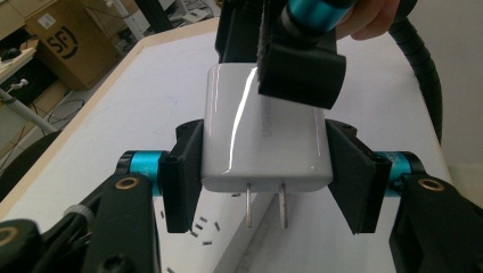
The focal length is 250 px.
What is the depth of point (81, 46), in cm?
217.2
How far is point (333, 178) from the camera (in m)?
0.083
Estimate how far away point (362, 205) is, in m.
0.071
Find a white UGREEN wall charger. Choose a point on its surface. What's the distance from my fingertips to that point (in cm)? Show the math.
Where the fingertips would meet: pixel (262, 152), depth ≈ 11.4 cm
White UGREEN wall charger: pixel (265, 147), depth ≈ 8.3 cm
Forward = object depth - fingertip depth = 8.3 - 11.4 = -3.1 cm
Right of the fingertips ≈ -0.1 cm
Down from the fingertips ≈ -0.4 cm
Straight-line distance = √(forward² + right² + down²) = √((-3.1)² + (-0.1)² + (-0.4)²) = 3.1 cm
